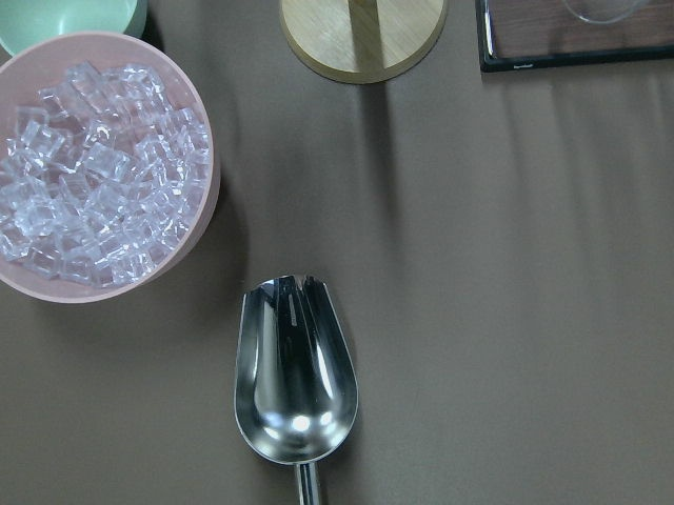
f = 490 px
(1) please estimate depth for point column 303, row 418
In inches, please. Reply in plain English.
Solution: Along the camera's viewing axis, point column 303, row 418 is 15.2 inches out.
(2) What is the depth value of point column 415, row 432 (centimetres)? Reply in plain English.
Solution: The z-distance from the camera to point column 415, row 432 is 40.3 centimetres.
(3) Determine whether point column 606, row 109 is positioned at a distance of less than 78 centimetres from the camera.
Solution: yes
